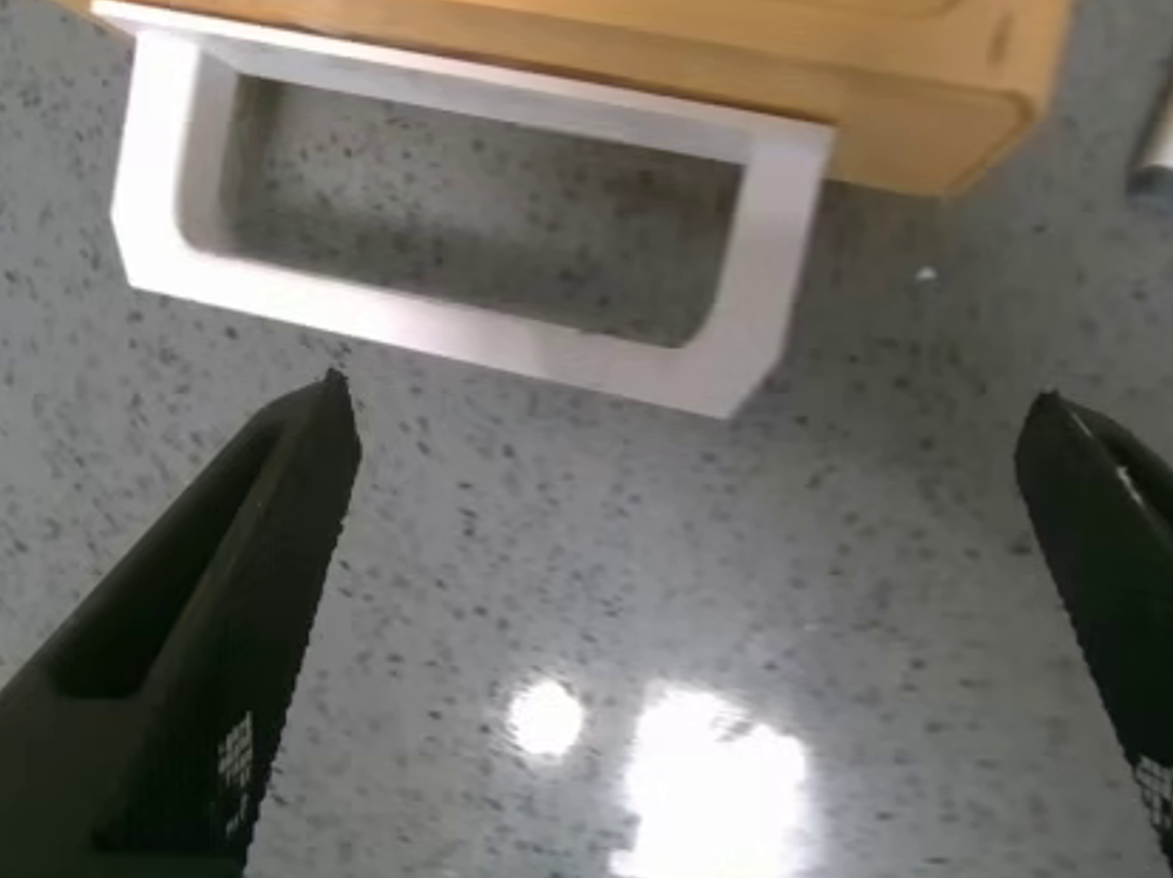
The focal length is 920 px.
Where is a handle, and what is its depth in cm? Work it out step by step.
Location: (199, 52)
Edges: (121, 151), (798, 276)
Apparent span = √((798 − 121)² + (276 − 151)²) = 688 px
Actual span ≈ 14.5 cm
Distance from the camera = focal length × actual span ÷ apparent span = 920 × 14.5 ÷ 688 = 19.4 cm
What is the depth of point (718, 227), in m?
0.22
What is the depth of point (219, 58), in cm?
19.6
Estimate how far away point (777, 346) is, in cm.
17.8
